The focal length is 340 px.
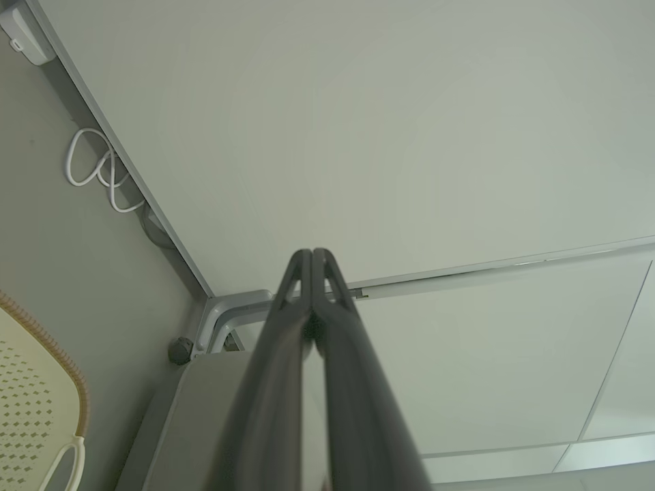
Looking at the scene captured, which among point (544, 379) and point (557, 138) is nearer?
point (557, 138)

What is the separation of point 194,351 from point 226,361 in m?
0.19

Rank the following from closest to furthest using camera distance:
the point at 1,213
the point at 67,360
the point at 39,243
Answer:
the point at 67,360 < the point at 1,213 < the point at 39,243

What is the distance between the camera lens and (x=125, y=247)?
29.11 inches

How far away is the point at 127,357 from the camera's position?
2.281 feet

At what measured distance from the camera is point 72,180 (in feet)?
2.04

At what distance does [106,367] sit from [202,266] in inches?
12.60

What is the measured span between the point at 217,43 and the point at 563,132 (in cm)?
66.6

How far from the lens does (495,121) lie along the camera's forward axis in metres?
0.63

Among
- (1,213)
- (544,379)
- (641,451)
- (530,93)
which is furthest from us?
(641,451)

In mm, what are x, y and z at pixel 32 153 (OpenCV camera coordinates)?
(-513, -161, 549)

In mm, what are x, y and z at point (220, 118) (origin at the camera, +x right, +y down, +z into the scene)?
(-204, -245, 629)

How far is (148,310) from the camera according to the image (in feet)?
2.55

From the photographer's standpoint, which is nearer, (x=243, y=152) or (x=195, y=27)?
(x=195, y=27)

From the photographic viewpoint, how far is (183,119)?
0.63m

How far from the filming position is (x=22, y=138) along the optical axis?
1.755 ft

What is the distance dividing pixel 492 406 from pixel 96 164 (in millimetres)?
1502

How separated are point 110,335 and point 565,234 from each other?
1.04 m

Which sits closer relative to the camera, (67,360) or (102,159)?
(67,360)

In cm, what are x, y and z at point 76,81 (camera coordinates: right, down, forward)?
(-46.4, -30.3, 58.2)

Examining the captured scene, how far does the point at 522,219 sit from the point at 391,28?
0.51m

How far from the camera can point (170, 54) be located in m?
0.56

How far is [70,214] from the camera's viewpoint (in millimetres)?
608
